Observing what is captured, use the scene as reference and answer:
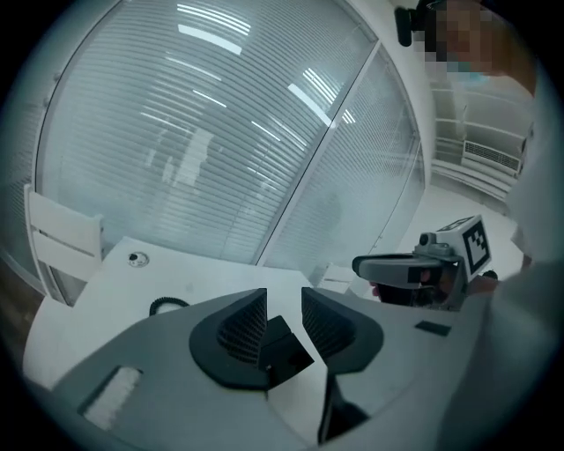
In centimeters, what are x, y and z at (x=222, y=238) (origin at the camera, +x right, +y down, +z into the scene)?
(-23.6, 5.2, 48.8)

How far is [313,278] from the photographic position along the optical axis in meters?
0.861

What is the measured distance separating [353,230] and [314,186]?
492 millimetres

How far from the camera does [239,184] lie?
43.6cm

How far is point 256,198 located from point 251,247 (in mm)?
218

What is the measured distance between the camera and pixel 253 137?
387 millimetres

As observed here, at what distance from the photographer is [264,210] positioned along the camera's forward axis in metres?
0.522

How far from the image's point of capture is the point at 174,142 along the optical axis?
0.285 meters

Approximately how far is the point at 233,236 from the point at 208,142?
346 mm

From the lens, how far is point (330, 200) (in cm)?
64.4

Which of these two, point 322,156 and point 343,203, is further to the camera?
point 343,203

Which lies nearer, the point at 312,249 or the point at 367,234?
the point at 312,249

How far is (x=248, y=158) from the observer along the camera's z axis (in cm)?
41.2

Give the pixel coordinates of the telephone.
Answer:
(286, 348)

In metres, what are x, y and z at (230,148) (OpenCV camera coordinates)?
(-0.167, -0.243, 0.372)

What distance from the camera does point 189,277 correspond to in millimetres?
324

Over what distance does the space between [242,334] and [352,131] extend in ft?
2.568

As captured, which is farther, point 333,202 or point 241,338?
point 333,202
